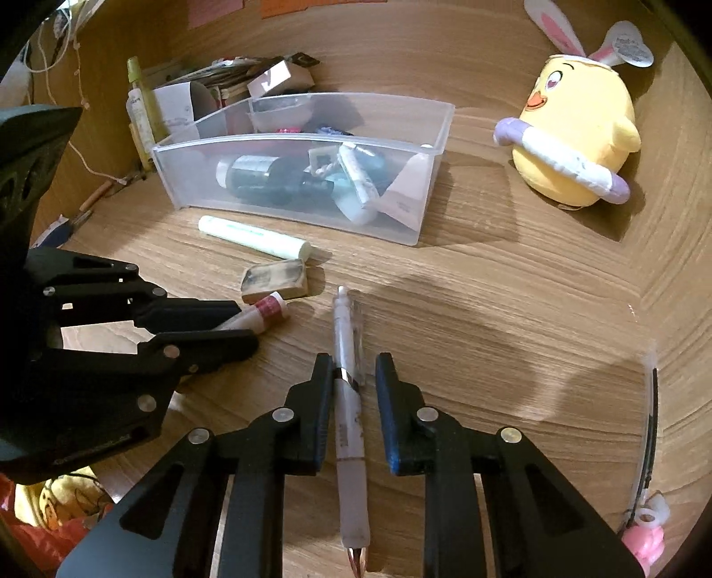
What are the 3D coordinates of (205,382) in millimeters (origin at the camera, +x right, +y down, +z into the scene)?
(-78, 47, 128)

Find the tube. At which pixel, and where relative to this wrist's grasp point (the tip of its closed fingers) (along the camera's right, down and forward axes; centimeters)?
(271, 308), offset (-4.3, -2.9, 1.3)

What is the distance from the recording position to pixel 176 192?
0.230 m

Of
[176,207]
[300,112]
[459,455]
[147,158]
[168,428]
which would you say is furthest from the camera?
[147,158]

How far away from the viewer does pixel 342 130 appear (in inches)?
11.02

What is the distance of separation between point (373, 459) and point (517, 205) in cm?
25.0

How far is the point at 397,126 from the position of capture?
254mm

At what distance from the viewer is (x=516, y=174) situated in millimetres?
267

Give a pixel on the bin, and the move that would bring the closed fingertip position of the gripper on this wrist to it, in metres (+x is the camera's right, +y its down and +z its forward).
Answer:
[311, 142], offset (-0.025, -0.129, 0.017)

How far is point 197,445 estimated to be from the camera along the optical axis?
60 millimetres

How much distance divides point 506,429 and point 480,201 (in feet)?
0.713

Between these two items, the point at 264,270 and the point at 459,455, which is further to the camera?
the point at 264,270

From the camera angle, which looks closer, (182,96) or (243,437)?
(243,437)

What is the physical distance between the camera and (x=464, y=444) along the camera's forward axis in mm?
63

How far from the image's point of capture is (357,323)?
0.142 meters

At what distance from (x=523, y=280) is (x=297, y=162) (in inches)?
6.77

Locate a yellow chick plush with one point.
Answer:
[578,133]

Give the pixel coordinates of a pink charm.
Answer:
[644,546]

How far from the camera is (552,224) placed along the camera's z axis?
205 mm

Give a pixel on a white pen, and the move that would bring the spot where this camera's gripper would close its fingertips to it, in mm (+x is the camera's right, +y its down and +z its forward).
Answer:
(349, 337), offset (-2, -16, 1)

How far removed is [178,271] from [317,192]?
0.123 metres

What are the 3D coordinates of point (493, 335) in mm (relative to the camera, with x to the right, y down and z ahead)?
(80, 22, 139)
